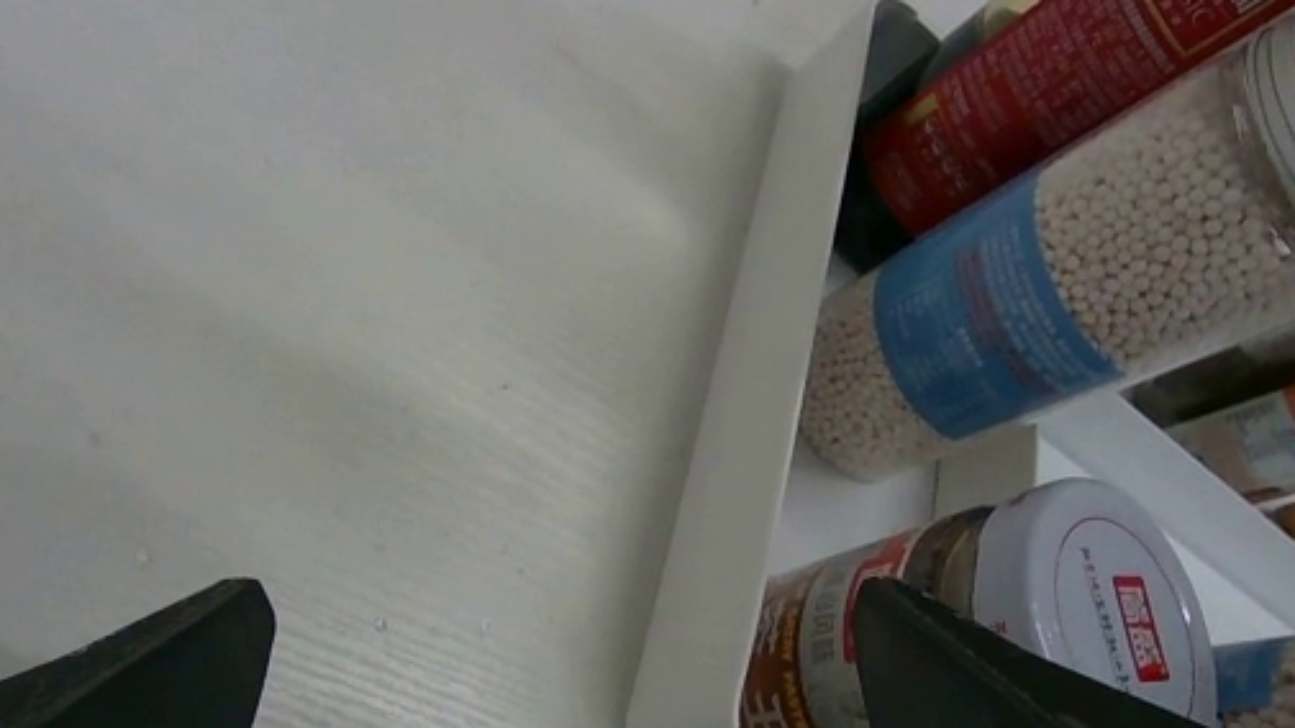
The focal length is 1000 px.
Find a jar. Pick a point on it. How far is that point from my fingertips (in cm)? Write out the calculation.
Where the fingertips would meet: at (556, 602), depth ≈ 14.9 cm
Jar: at (1260, 193), depth ≈ 19.3 cm
Forward = object depth - fingertip depth = 19.3 - 14.9 = 4.4 cm
Right of the fingertips ≈ 13.6 cm
Down from the fingertips ≈ -7.5 cm
Total distance = sqrt(forward^2 + right^2 + down^2) = sqrt(4.4^2 + 13.6^2 + (-7.5)^2) = 16.1 cm
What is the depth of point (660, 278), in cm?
29.0
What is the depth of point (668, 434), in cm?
27.3
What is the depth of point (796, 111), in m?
0.327
